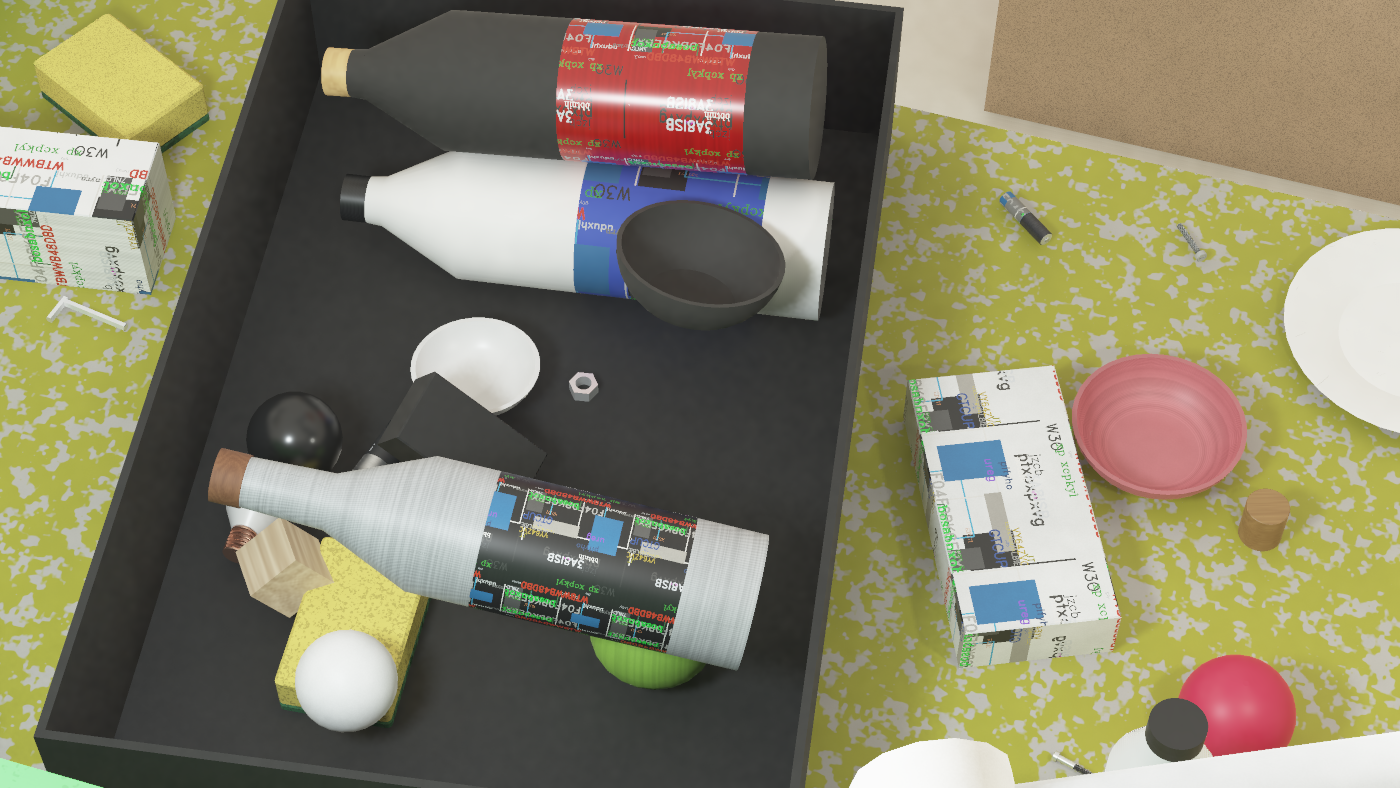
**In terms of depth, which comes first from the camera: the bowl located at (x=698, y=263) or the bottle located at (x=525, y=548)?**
the bottle

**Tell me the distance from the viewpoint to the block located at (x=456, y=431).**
approximately 1.59 m

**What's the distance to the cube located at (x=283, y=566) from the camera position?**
approximately 1.54 m

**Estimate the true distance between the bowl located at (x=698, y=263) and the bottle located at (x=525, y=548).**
approximately 0.30 m

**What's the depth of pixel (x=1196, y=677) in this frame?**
approximately 1.51 m

